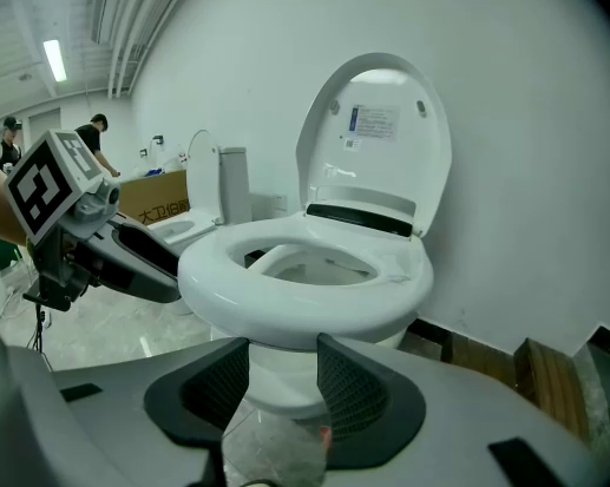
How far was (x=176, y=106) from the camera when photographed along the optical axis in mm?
1214

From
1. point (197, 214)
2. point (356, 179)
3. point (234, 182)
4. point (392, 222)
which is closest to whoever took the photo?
point (392, 222)

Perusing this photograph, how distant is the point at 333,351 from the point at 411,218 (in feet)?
1.591

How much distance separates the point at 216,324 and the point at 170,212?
1.149 m

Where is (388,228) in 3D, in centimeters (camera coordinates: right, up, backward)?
(21.1, 3.9, -43.6)

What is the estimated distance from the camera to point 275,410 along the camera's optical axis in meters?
0.167

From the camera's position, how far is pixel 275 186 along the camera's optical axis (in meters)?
0.895

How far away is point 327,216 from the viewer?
50.4 centimetres

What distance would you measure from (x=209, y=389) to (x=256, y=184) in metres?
1.020

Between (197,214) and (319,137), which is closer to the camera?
(319,137)

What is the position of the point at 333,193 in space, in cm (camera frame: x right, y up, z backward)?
(9.4, 16.1, -57.6)

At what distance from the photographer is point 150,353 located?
0.486 m

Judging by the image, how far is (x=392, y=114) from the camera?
0.440 meters

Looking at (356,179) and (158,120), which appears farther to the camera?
(158,120)

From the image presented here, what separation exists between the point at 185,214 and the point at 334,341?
1.000 meters

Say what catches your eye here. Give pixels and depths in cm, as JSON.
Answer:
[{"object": "seat", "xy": [293, 298], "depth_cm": 12.0}]

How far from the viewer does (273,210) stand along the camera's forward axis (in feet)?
3.151

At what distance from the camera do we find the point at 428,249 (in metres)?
0.578
